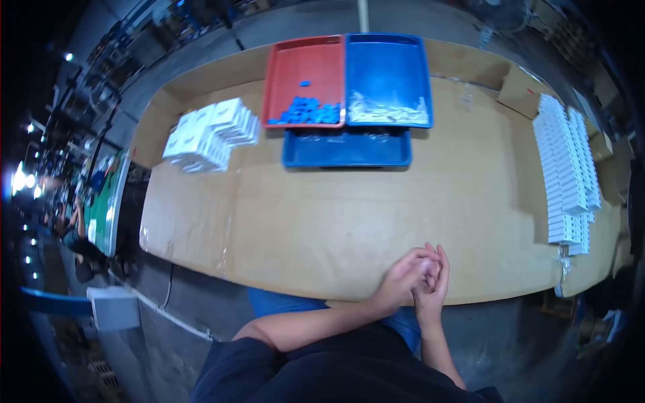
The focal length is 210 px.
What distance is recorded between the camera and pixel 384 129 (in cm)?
55.0

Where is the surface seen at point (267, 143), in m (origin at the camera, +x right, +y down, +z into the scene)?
(-0.196, -0.205, 0.627)

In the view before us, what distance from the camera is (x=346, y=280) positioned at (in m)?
0.51

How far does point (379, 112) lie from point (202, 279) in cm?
160.7

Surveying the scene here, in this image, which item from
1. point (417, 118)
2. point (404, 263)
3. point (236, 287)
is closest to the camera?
point (404, 263)

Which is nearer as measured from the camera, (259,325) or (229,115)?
(259,325)

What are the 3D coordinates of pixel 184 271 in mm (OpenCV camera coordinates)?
(-1187, 529, 1355)

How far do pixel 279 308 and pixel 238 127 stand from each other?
53.6 centimetres

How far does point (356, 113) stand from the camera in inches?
20.54

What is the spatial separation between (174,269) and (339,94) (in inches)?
71.83

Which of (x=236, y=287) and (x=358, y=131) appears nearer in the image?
(x=358, y=131)

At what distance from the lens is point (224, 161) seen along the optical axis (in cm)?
61.6

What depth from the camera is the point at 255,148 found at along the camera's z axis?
24.85 inches

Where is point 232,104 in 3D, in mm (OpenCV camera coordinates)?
(-285, -305, 516)

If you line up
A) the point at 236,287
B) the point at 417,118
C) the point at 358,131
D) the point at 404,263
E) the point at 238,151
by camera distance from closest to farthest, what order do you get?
the point at 404,263
the point at 417,118
the point at 358,131
the point at 238,151
the point at 236,287

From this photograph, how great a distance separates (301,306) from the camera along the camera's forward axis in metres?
0.53

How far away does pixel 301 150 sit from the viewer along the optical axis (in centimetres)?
58.8

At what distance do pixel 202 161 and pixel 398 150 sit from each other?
59.9 centimetres

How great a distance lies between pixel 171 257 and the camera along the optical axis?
0.61 meters

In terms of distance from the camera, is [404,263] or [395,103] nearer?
[404,263]

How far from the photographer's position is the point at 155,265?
4.646 ft

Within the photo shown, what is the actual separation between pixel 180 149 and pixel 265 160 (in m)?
0.28

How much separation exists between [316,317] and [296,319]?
0.127ft
